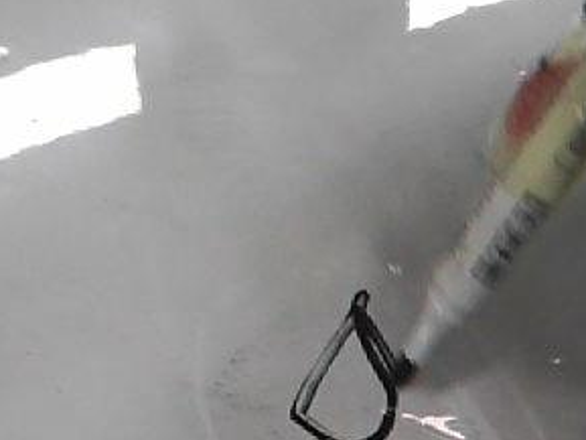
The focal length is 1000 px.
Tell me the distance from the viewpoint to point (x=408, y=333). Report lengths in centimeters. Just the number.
25.7
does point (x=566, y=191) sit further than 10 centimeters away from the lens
yep
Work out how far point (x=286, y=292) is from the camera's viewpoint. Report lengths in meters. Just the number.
0.246
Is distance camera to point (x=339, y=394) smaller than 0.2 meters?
nope
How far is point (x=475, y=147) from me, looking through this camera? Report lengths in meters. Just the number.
0.301
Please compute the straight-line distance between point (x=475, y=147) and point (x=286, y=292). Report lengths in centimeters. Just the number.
8.9
